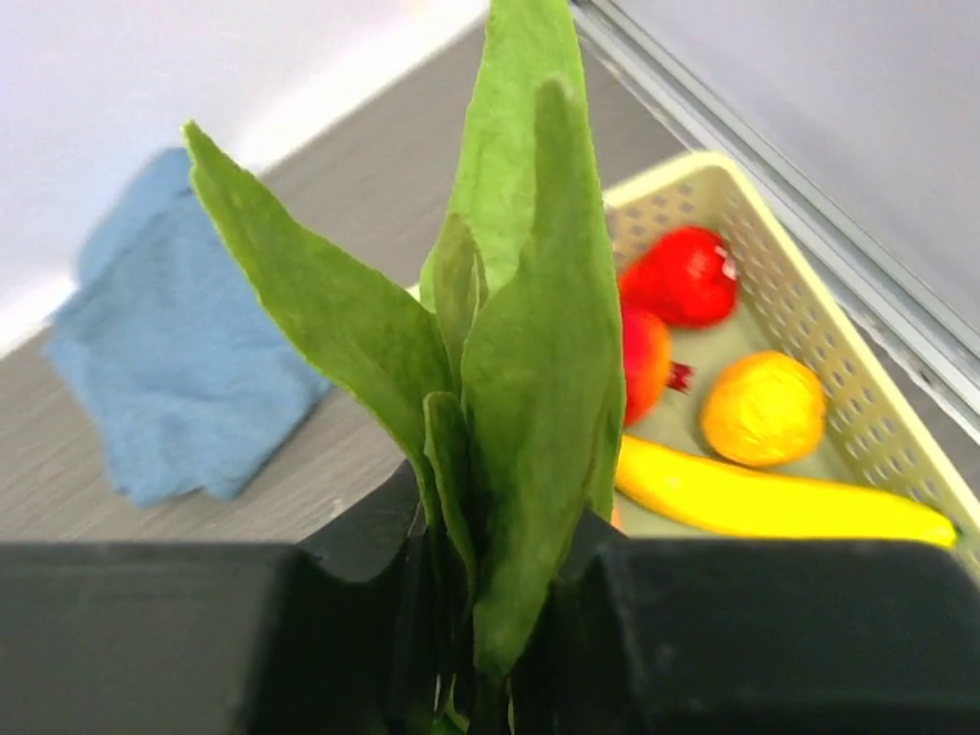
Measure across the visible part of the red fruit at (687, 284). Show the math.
Actual size: about 5.5 cm
Edges: (652, 249), (722, 319)
Apparent size = sqrt((722 - 652)^2 + (319 - 249)^2) = 99 px
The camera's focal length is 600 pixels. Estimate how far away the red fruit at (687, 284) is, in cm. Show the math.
Depth = focal length * actual size / apparent size = 600 * 5.5 / 99 = 33.3 cm
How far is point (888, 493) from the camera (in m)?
0.25
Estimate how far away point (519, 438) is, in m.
0.09
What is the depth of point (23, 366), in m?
0.54
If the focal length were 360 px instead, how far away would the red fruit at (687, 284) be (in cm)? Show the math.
Depth = focal length * actual size / apparent size = 360 * 5.5 / 99 = 20.0 cm
